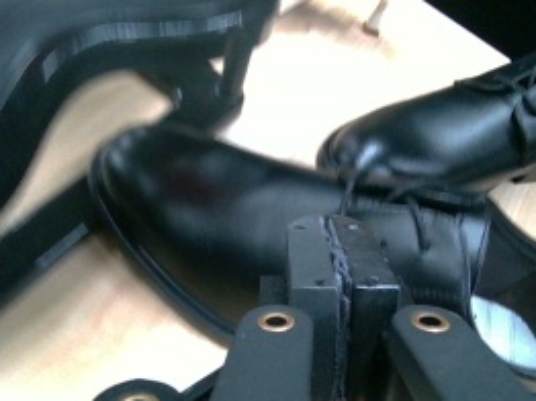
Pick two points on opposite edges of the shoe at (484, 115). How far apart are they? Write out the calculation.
Physical size ≈ 7.5 cm
Opposite edges: (471, 80), (507, 178)
Size in pixels = √((507 − 471)² + (178 − 80)²) = 104 px
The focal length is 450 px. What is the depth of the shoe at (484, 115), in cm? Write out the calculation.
Distance = focal length × physical size ÷ size in pixels = 450 × 7.5 ÷ 104 = 32.5 cm
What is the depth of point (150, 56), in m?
0.197
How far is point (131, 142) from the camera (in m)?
0.233
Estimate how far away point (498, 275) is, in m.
0.241
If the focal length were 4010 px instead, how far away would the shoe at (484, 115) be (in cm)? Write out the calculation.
Distance = focal length × physical size ÷ size in pixels = 4010 × 7.5 ÷ 104 = 289.2 cm
